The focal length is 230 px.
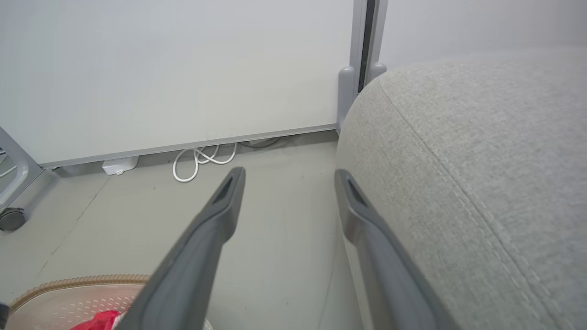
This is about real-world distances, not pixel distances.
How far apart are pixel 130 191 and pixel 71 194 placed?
0.201 m

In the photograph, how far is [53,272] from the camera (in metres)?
0.475

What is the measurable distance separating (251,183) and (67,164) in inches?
23.06

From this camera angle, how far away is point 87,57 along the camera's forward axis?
0.481 m

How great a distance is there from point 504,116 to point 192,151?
0.774m

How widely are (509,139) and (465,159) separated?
0.100 ft

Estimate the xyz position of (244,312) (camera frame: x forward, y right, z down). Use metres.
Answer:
(0.393, -0.084, 0.265)

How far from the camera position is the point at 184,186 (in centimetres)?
64.2

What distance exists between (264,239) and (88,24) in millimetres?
585

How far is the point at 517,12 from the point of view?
19.19 inches

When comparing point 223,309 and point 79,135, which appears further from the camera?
point 79,135

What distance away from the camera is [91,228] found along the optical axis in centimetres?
56.0

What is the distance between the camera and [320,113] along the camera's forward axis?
635mm

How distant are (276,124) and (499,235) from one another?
57.5 cm

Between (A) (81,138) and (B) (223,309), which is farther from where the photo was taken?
(A) (81,138)

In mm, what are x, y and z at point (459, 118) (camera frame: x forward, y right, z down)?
(172, 131, -35)

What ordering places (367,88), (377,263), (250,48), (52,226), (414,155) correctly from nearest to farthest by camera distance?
(377,263) < (414,155) < (367,88) < (250,48) < (52,226)

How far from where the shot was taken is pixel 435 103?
0.196 meters

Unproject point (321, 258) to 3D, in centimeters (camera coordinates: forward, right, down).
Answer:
(45.3, 6.1, 19.2)

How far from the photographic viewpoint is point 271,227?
516 mm

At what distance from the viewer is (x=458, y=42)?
0.532 m

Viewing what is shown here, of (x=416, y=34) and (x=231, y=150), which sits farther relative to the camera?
(x=231, y=150)

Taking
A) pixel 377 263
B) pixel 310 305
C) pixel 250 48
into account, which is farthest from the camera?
pixel 250 48
